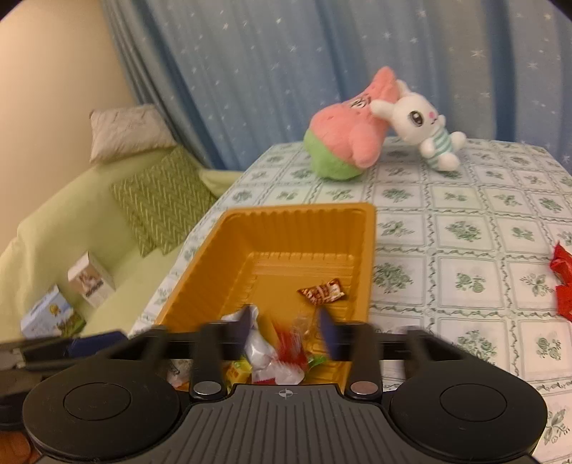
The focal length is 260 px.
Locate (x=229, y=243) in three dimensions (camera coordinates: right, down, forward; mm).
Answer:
(-78, -4, 371)

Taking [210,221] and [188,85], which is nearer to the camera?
[210,221]

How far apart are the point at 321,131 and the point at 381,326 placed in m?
0.340

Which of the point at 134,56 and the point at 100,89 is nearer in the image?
the point at 134,56

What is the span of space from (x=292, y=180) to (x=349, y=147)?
0.527ft

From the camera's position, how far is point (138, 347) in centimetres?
7.4

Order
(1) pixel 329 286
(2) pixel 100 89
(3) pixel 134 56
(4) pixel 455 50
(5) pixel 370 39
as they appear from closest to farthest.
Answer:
(1) pixel 329 286
(4) pixel 455 50
(5) pixel 370 39
(3) pixel 134 56
(2) pixel 100 89

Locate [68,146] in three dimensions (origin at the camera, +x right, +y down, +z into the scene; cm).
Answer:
(-113.7, -52.6, 98.0)

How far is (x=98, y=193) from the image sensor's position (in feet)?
3.209

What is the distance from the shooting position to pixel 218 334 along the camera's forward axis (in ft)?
0.285

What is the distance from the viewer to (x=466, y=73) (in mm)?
424

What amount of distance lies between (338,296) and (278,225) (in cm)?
12.9

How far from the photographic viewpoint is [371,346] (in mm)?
78

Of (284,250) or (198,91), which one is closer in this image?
(284,250)

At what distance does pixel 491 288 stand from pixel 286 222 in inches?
10.89

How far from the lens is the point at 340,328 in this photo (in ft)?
0.312

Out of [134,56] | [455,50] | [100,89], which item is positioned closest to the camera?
[455,50]

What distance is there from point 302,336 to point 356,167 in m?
0.312

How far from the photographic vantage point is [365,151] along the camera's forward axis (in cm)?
38.2

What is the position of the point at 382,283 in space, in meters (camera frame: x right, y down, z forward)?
(0.115, 0.043, 0.301)

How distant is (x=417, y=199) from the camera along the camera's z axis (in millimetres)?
389

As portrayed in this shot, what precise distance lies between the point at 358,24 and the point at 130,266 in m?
1.278

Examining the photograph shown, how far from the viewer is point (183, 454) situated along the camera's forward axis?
0.116 ft
